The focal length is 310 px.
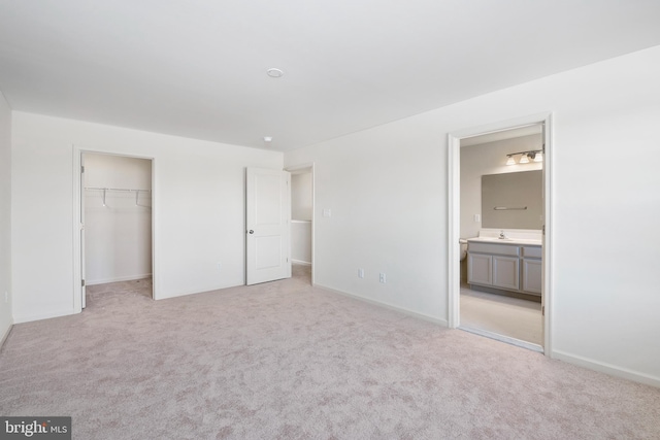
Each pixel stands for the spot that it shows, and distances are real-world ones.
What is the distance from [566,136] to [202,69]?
302 cm

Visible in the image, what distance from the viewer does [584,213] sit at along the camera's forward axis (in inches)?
96.8

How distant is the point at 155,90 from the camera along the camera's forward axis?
9.32 feet

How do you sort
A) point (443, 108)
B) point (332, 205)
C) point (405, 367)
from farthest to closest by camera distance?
1. point (332, 205)
2. point (443, 108)
3. point (405, 367)

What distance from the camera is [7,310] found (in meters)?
3.21

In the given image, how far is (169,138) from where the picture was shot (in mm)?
4484

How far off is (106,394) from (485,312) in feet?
12.7

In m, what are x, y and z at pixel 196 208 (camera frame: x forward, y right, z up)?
(4.77, -2.08, 0.18)

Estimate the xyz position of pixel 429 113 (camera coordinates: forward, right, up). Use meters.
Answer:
(3.48, 1.13, 1.21)

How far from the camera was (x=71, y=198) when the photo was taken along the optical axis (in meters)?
3.74

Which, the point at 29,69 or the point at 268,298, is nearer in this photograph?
the point at 29,69

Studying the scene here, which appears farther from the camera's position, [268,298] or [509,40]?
[268,298]

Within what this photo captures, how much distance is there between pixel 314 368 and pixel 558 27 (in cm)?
291

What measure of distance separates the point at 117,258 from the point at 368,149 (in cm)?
491

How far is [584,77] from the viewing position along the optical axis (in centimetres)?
245

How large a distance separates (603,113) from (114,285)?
6.72 m

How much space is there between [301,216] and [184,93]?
5.24m

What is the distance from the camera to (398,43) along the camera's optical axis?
211 cm

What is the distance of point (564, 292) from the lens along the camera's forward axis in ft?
8.45

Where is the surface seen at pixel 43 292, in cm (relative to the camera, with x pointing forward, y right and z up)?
(362, -338, -85)

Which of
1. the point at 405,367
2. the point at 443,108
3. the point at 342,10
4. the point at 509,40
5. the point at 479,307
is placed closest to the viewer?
the point at 342,10

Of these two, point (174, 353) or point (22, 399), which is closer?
point (22, 399)

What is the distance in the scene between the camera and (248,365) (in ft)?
8.22
